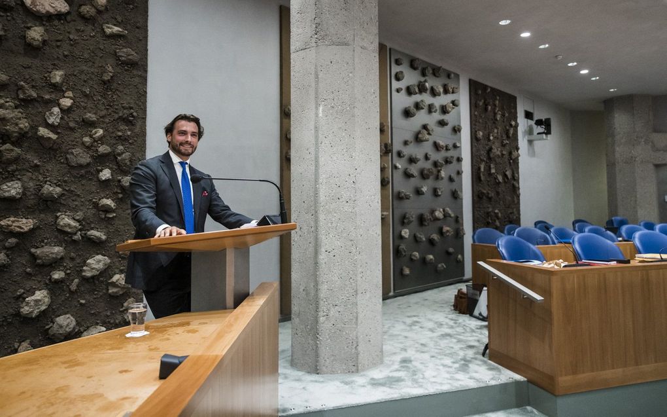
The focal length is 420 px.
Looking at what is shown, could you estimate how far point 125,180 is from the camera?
10.8 feet

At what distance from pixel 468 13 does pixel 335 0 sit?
3.02 m

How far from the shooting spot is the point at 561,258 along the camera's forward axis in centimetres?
427

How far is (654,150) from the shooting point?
29.3 feet

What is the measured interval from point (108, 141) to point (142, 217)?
1794mm

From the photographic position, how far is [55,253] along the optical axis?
9.73 ft

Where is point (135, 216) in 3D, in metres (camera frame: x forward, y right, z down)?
(1.90, -0.89, 0.04)

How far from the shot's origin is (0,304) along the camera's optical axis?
9.05ft

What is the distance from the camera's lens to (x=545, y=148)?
9.18 m

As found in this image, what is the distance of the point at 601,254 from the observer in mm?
3291

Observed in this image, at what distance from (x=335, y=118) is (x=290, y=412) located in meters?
1.81

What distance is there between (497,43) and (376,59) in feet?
13.0

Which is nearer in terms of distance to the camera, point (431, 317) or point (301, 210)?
point (301, 210)

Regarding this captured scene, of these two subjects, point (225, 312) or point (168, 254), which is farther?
point (168, 254)

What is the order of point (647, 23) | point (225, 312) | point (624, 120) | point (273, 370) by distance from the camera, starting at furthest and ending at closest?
point (624, 120)
point (647, 23)
point (273, 370)
point (225, 312)

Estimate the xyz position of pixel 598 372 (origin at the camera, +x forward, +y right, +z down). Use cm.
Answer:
(244, 153, 95)

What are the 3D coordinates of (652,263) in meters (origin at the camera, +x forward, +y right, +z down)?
(2.62, 1.98, 0.34)

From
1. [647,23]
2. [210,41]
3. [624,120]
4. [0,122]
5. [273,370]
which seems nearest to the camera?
[273,370]

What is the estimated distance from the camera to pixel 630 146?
356 inches

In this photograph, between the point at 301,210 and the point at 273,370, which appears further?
the point at 301,210

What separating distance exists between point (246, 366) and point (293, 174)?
6.49 feet

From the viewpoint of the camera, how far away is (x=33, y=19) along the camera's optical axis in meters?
2.97

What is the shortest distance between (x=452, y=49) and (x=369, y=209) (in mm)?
4397
